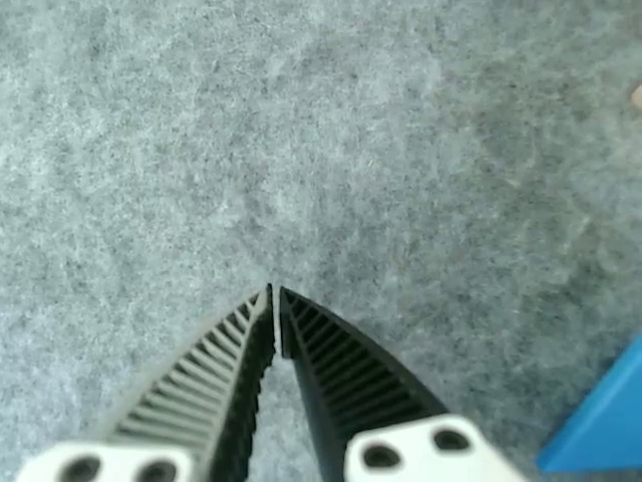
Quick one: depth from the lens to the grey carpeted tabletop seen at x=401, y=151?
0.149 m.
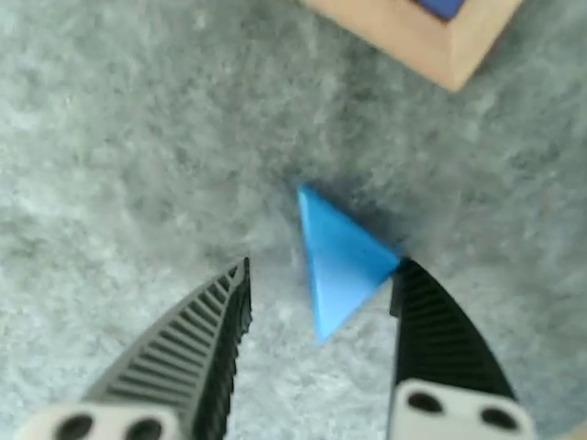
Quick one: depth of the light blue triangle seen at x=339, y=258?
0.115 m.
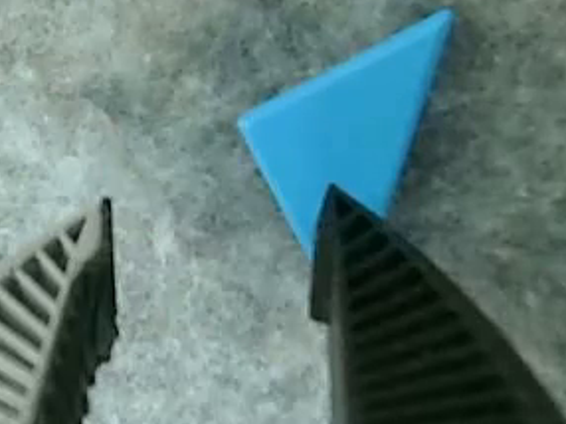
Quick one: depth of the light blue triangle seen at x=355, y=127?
0.130 m.
